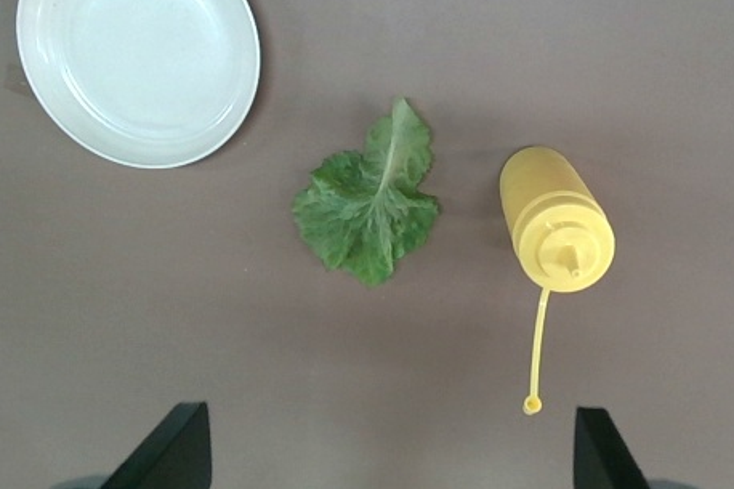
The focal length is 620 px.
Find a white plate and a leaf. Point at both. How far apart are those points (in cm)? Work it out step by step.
White plate: pixel (135, 26), depth ~ 51.3 cm
Leaf: pixel (362, 214), depth ~ 54.6 cm
Difference in the image plane ~ 24.4 cm
Depth difference = 54.6 - 51.3 = 3.3 cm
Total distance = sqrt(difference in the image plane**2 + depth difference**2) = sqrt(24.4**2 + 3.3**2) = 24.6 cm
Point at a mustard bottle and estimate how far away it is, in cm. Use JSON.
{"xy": [561, 234], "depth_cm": 38.5}
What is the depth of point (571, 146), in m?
0.542
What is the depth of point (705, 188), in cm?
55.0
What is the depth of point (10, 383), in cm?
62.1
